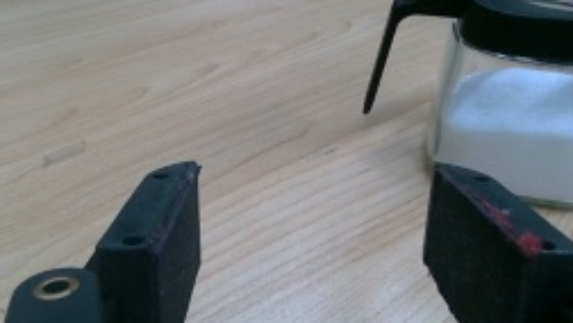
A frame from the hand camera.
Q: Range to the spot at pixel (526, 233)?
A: 7.4cm
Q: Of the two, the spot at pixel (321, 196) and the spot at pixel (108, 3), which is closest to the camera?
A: the spot at pixel (321, 196)
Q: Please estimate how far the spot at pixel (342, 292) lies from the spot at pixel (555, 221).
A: 9.9cm
